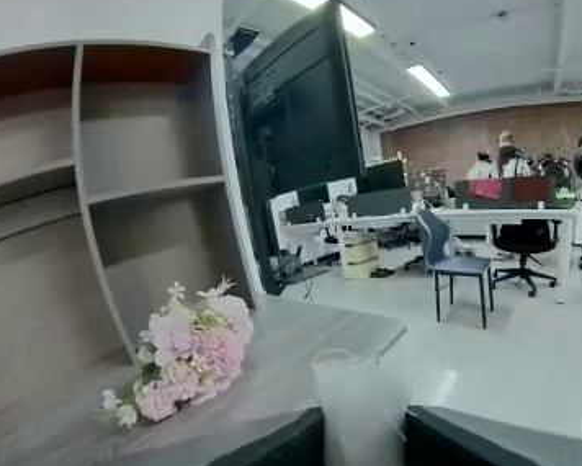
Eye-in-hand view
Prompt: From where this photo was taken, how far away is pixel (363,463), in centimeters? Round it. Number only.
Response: 6

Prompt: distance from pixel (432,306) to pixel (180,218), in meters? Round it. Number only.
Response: 1.98

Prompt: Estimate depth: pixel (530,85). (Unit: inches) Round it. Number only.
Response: 109

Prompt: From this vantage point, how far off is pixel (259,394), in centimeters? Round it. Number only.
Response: 24

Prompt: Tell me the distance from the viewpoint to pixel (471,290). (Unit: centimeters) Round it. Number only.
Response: 187

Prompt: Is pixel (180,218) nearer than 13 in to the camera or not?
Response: no

